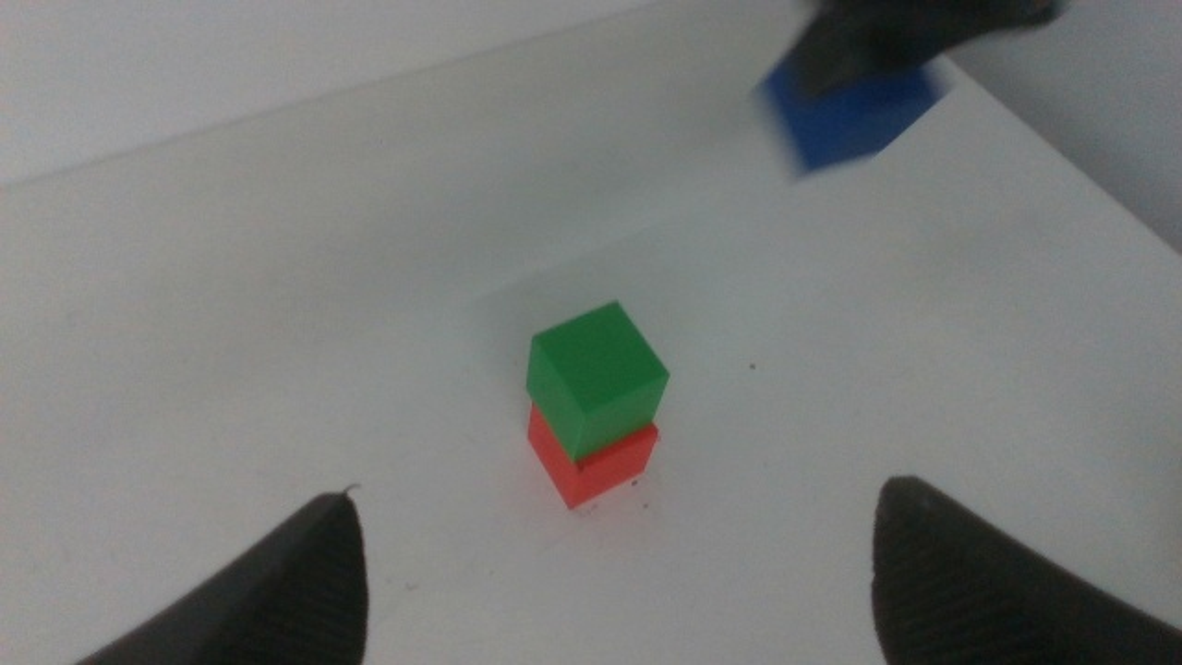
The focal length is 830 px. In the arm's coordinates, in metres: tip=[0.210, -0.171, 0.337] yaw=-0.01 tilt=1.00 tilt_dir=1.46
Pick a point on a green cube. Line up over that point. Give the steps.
Green cube: pixel (597, 379)
Going straight down, the gripper lands: below the picture
Gap right in the picture ≈ 0.030 m
Gap up in the picture ≈ 0.162 m
Picture right, in the arm's axes = (cos(yaw), sin(yaw)) = (cos(-0.01), sin(-0.01)) = (1.000, -0.010)
Picture up, in the arm's axes = (-sin(yaw), cos(yaw)) = (0.010, 1.000)
Move = gap right × picture right + gap up × picture up = 0.030 × (1.000, -0.010) + 0.162 × (0.010, 1.000) = (0.032, 0.162) m
New position = tip + move = (0.210, -0.171) + (0.032, 0.162) = (0.242, -0.009) m
Length of the move = √(0.032² + 0.162²) = 0.165 m
Lined up before moving (within 0.02 m)? 0.165 ≥ 0.02, so no
